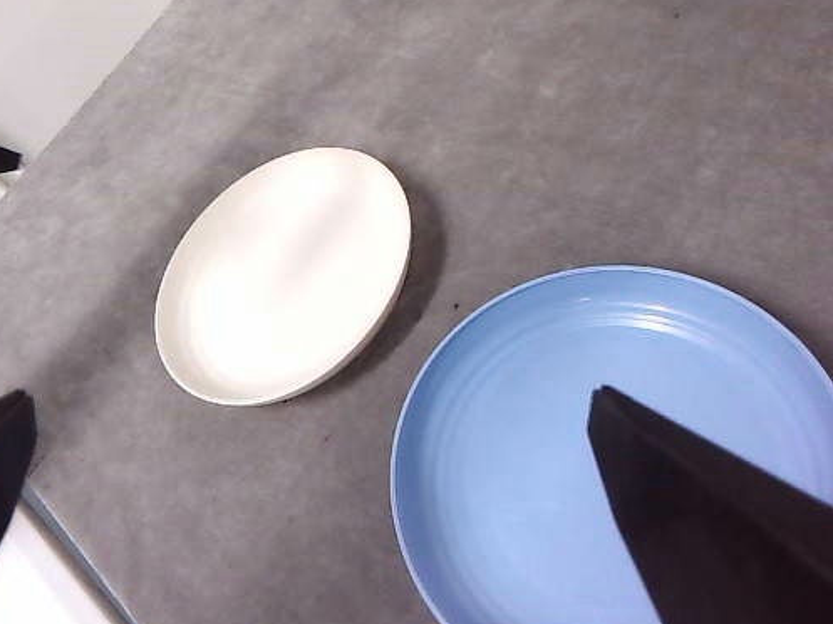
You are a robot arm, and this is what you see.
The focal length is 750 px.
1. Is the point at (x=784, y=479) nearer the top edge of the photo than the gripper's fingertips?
No.
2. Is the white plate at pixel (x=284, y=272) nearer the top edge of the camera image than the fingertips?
Yes.
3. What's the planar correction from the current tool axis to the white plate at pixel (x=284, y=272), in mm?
The alignment correction needed for the white plate at pixel (x=284, y=272) in the end effector's frame is 20 mm to the left and 147 mm down.
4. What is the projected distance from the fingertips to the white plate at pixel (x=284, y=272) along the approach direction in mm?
Estimated 380 mm.
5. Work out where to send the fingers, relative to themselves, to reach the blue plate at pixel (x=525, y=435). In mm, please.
105 mm to the right, 157 mm down and 208 mm forward in the hand's frame.
